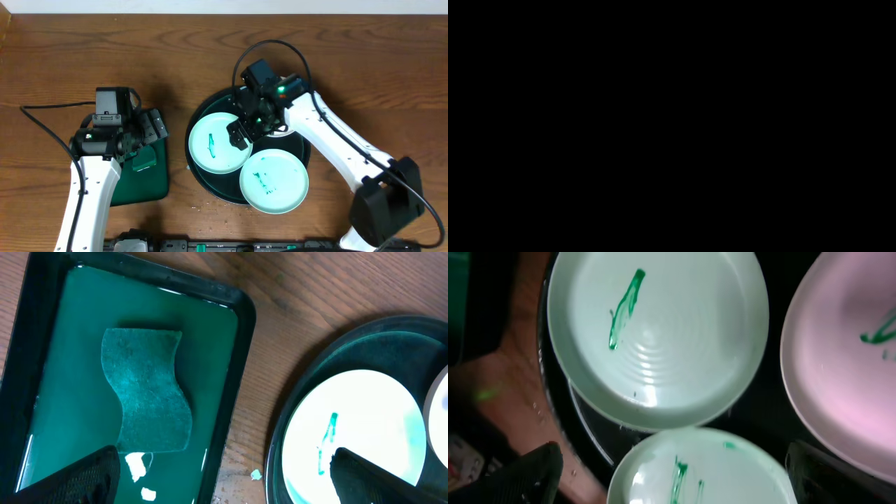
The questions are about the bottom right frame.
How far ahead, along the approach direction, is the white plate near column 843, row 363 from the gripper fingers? Along where the gripper points, the separation between its tips and the white plate near column 843, row 363 is 3.4 inches.
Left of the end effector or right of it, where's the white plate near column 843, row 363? The lateral correction needed for the white plate near column 843, row 363 is to the right.
